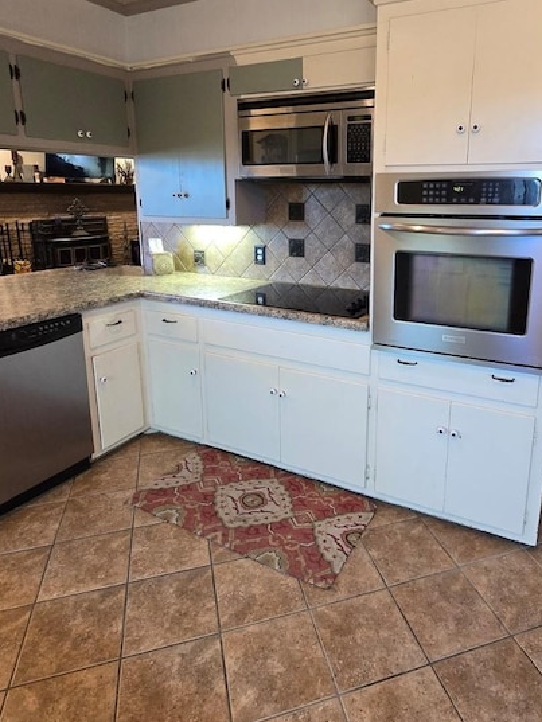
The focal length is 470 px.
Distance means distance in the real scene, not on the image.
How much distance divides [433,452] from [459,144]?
52.1 inches

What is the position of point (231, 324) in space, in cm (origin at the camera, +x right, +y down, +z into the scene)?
(-20, -21, 248)

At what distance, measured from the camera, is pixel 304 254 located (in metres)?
2.75

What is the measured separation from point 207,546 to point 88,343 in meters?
1.21

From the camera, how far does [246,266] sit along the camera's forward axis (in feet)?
9.84

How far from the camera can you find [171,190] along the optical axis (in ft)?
9.31

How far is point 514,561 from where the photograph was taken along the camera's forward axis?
2.02 metres

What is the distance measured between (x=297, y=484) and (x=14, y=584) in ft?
4.16

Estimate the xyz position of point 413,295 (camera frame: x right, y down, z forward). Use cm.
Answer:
(61, -29, 192)

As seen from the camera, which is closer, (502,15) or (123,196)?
(502,15)

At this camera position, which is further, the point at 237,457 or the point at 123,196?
the point at 123,196

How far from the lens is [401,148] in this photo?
1753 mm

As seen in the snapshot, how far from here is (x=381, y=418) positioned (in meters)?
2.19

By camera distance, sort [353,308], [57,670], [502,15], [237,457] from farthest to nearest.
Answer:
[237,457] > [353,308] > [57,670] > [502,15]

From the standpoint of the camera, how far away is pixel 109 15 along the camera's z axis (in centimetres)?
270

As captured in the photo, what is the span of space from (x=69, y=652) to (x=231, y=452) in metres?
1.21

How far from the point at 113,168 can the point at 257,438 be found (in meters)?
5.00

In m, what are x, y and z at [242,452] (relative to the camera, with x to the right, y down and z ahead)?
(-0.14, 0.48, 2.75)

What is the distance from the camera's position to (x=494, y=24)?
57.7 inches

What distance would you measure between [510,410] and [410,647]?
0.92 metres

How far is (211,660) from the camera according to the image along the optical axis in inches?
68.2

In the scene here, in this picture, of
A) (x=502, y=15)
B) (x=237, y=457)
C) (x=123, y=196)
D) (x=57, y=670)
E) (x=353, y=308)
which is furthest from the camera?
(x=123, y=196)

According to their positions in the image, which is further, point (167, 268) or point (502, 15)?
point (167, 268)
